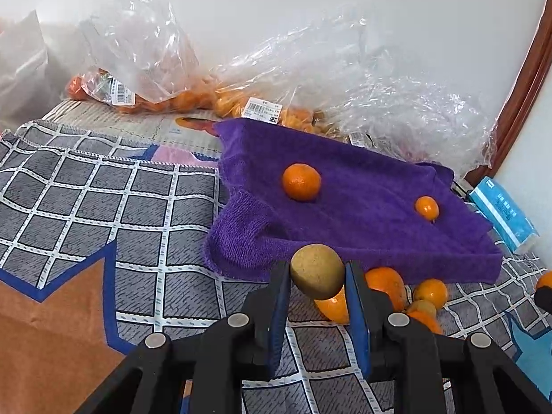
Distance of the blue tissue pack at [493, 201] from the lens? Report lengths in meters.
~0.444 meters
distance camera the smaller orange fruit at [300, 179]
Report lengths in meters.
~0.267 meters
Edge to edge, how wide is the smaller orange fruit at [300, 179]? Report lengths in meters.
~0.040 meters
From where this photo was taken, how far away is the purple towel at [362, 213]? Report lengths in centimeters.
~30.9 centimeters
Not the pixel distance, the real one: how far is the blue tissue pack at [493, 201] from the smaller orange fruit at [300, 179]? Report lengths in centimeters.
~39.5 centimeters
